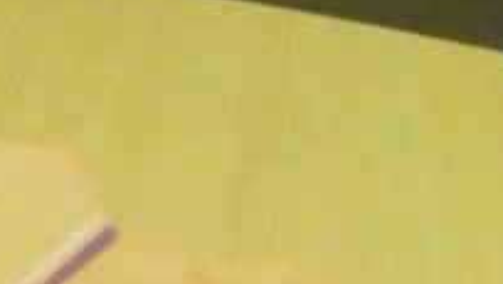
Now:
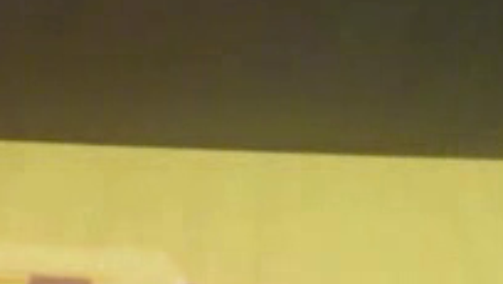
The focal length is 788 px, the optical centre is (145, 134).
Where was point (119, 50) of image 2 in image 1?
out of view
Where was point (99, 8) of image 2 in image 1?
out of view
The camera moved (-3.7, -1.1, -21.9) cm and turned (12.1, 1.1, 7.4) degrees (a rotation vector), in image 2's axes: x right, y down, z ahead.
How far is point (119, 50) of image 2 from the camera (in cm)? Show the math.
Match in image 1: out of view, so can't triangulate
Depth ≈ 62.9 cm
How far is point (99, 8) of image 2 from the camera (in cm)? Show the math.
Match in image 1: out of view, so can't triangulate
Depth ≈ 61.5 cm
